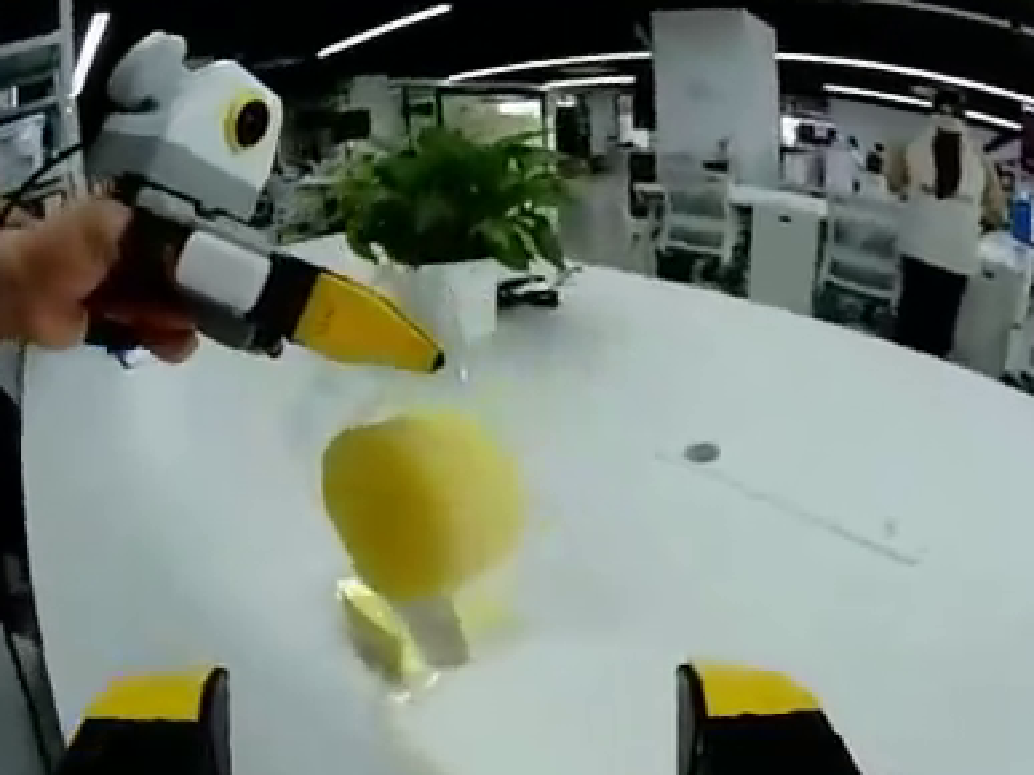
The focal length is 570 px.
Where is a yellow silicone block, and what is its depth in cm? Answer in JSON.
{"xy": [423, 490], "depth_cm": 20.4}
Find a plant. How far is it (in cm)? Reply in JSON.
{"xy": [452, 196], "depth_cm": 72.0}
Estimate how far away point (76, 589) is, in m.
0.413
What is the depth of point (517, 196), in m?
0.732
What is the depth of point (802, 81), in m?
4.209
